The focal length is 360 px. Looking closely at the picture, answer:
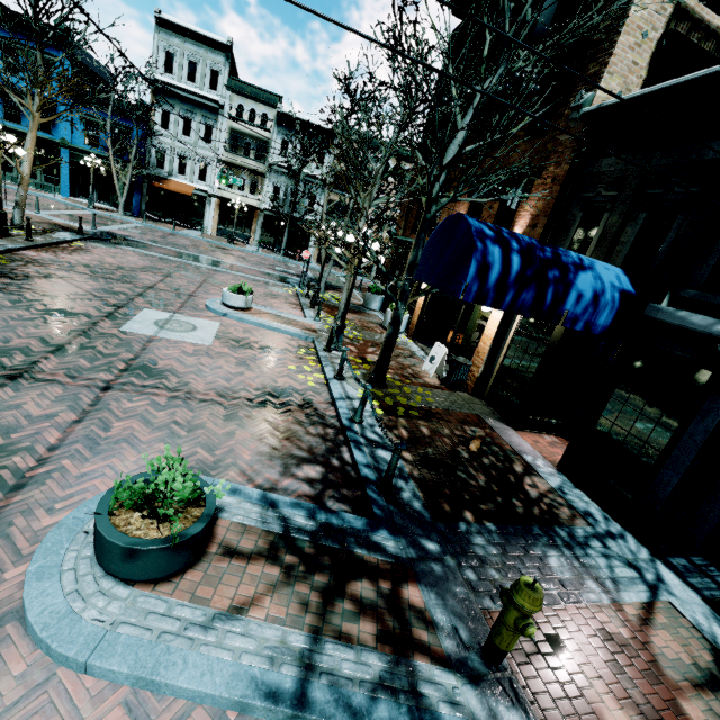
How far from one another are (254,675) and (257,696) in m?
0.14

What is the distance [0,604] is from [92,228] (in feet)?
72.5

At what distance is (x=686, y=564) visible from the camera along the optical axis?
19.2ft

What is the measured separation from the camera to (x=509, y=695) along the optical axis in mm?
3270

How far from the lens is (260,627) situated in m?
3.24

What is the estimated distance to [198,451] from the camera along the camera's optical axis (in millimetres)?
5391

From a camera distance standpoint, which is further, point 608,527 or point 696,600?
point 608,527

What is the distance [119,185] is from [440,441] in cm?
3429

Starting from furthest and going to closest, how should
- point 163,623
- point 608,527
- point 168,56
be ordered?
point 168,56 > point 608,527 > point 163,623

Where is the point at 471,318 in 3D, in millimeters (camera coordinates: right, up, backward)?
(3566, 1308, -11469)

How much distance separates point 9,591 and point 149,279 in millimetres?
12496

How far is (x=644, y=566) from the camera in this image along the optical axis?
5.50 meters

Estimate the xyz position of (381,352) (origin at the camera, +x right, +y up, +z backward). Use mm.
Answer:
(555, 185, -9102)

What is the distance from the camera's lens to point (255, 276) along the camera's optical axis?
2002 centimetres

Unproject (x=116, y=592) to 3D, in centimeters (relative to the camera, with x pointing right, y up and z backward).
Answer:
(-215, -205, -318)

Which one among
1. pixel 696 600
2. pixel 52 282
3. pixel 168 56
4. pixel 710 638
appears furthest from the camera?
pixel 168 56

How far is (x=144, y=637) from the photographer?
2930 mm

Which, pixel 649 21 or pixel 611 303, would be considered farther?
pixel 649 21

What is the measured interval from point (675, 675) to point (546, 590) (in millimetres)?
1386

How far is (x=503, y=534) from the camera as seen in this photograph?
5297 mm

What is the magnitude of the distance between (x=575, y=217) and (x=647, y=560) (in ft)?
24.1

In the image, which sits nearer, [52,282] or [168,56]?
[52,282]

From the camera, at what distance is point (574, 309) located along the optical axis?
6062mm
